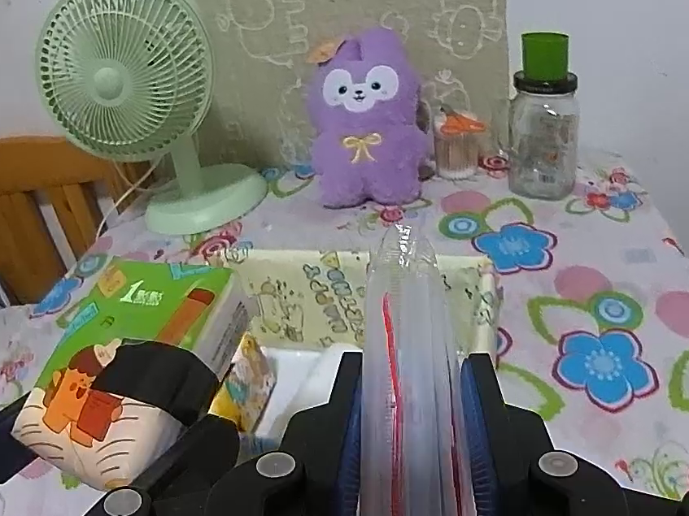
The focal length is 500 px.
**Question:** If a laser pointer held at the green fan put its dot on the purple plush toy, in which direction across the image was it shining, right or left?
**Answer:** right

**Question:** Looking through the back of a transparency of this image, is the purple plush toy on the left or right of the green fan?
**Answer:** left

